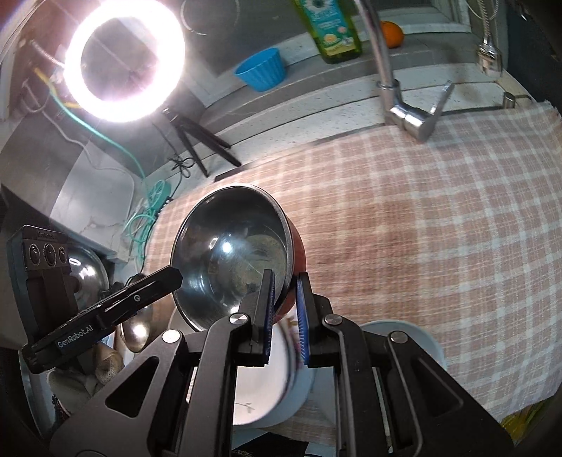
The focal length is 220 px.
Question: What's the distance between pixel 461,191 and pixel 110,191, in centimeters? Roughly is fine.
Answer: About 87 centimeters, straight-line.

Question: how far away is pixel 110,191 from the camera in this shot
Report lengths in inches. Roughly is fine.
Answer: I'd estimate 22 inches.

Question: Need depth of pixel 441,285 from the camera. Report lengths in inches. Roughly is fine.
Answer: About 7 inches from the camera.

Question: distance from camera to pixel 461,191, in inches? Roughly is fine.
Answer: Its depth is about 8 inches.

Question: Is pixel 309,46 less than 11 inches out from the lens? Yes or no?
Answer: no

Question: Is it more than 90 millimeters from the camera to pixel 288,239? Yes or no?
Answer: yes

